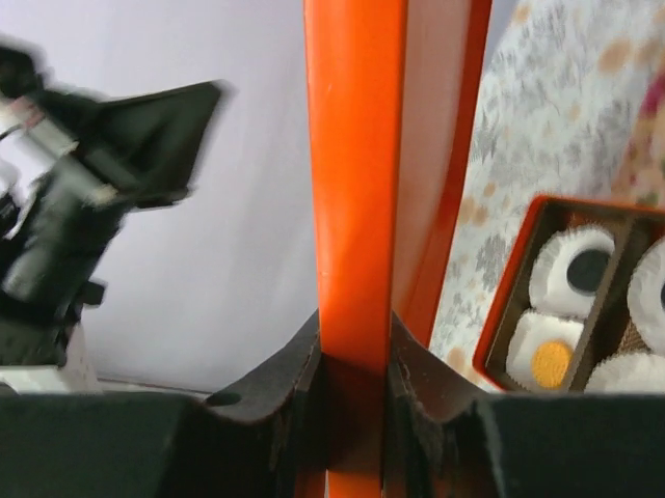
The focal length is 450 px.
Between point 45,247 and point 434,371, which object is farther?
point 45,247

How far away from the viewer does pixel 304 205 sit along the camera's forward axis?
0.770 meters

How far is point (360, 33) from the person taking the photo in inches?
2.73

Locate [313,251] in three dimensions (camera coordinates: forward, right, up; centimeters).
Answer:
(80.9, -3.3, -0.5)

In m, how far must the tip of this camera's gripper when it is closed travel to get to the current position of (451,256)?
0.553

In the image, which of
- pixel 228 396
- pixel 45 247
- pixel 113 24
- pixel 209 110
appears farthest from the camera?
pixel 113 24

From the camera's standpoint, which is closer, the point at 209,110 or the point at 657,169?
the point at 209,110

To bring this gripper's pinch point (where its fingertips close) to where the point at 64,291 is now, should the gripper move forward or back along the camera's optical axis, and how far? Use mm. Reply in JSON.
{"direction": "forward", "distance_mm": 197}

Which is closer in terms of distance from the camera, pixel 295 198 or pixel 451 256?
pixel 451 256

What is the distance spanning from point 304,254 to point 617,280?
1.727ft

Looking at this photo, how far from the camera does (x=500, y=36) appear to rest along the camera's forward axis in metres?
0.707

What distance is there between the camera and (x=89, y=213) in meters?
0.314

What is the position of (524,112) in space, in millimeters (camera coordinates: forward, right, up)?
(605, 265, 189)

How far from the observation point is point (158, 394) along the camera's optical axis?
0.112 ft

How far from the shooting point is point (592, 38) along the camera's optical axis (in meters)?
0.523

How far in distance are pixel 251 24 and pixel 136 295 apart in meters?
0.472

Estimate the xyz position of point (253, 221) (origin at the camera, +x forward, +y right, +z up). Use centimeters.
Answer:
(76.3, -13.2, 4.6)

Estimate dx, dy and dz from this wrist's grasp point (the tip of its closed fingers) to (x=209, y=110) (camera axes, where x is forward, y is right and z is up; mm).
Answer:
(149, -87, 110)

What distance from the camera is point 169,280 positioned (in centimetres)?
77.8

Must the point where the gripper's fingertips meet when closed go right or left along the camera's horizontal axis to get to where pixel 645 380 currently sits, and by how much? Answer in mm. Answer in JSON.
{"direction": "right", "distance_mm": 251}

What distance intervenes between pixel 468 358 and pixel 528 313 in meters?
0.129

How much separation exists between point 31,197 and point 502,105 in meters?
0.600

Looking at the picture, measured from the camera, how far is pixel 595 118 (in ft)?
1.599

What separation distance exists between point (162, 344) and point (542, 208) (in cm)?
67.9

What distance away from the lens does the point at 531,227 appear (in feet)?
1.512

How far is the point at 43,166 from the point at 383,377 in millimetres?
298

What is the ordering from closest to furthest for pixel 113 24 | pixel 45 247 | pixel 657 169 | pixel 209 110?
pixel 209 110, pixel 45 247, pixel 657 169, pixel 113 24
